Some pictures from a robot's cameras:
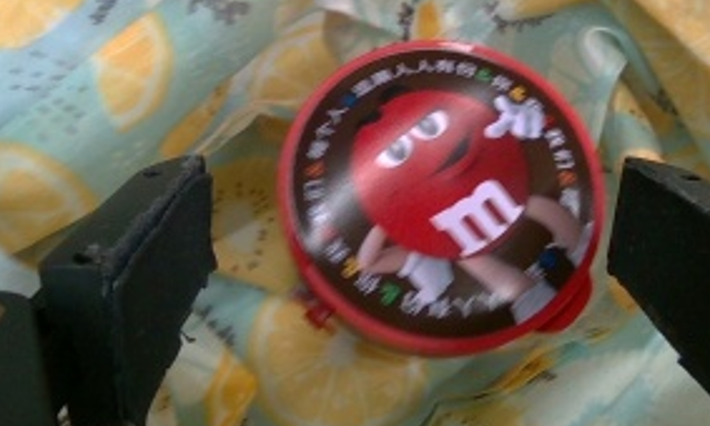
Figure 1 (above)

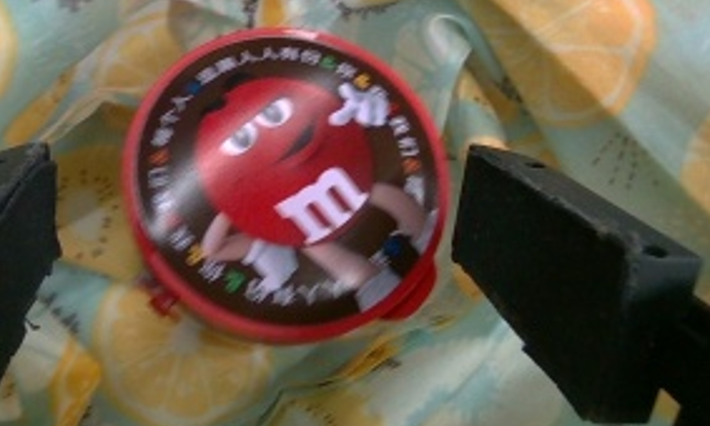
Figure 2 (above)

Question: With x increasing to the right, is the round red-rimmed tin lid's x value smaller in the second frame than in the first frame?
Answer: yes

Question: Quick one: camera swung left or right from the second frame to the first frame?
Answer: left

